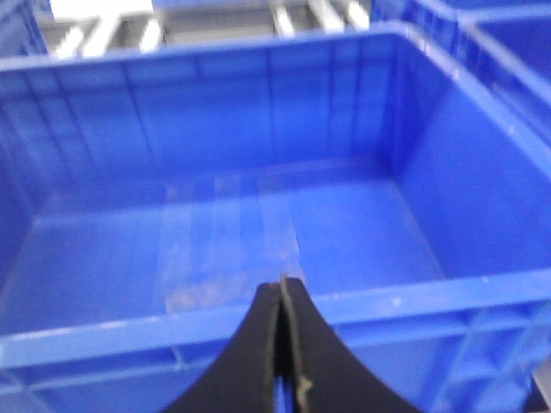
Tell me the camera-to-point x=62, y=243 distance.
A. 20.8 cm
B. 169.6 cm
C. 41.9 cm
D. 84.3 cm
C. 41.9 cm
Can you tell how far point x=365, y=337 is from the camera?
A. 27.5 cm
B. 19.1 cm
B. 19.1 cm
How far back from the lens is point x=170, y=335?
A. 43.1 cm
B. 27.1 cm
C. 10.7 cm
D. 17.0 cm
D. 17.0 cm
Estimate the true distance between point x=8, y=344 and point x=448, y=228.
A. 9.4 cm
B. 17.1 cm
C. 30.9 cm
C. 30.9 cm
